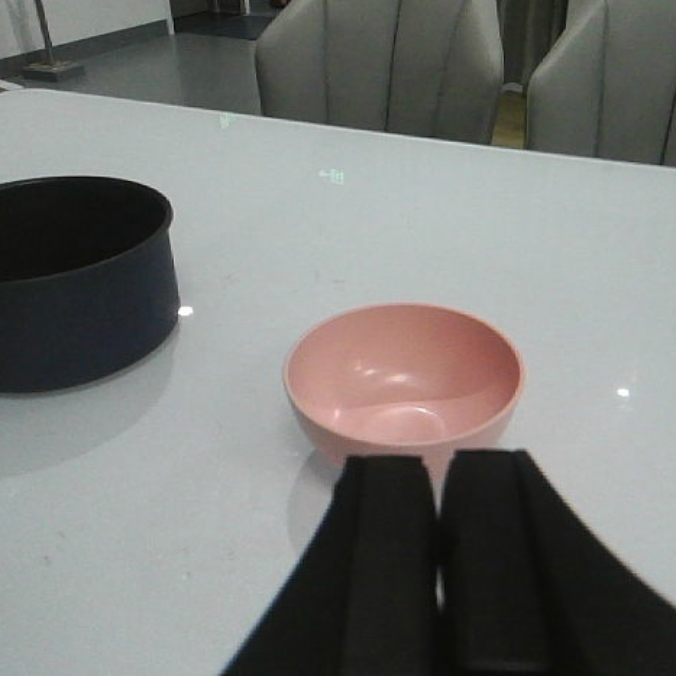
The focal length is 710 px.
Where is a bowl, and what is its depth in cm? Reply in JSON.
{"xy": [417, 379], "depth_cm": 46.0}
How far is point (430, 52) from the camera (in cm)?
133.3
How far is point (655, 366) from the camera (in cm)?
50.5
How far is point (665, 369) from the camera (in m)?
0.504
